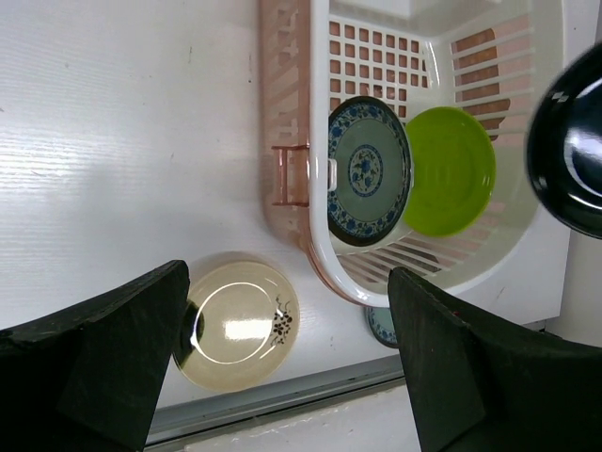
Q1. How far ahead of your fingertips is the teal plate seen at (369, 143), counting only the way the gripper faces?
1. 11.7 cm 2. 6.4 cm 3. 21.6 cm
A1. 3.

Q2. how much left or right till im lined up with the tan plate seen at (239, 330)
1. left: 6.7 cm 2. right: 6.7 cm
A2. 1.

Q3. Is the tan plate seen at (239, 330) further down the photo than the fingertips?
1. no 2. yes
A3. 2.

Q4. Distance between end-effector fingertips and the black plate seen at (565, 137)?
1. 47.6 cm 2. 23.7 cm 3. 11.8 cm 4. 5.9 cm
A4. 2.

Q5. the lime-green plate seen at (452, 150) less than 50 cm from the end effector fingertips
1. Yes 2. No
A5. 1.

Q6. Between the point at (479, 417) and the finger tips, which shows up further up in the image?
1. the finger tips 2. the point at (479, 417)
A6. 1.

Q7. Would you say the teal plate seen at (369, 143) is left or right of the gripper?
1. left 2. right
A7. 2.

